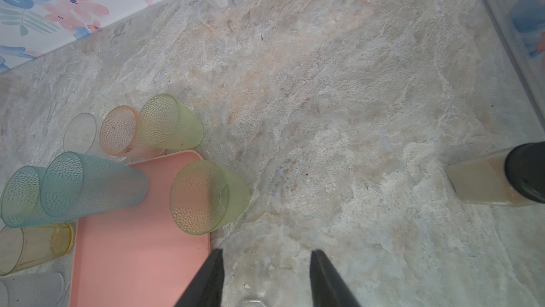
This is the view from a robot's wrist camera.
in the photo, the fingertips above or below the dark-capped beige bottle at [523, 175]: Below.
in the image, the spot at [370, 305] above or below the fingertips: Below.
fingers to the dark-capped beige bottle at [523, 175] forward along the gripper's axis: 7.1 cm.
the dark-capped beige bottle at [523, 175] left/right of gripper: Right.
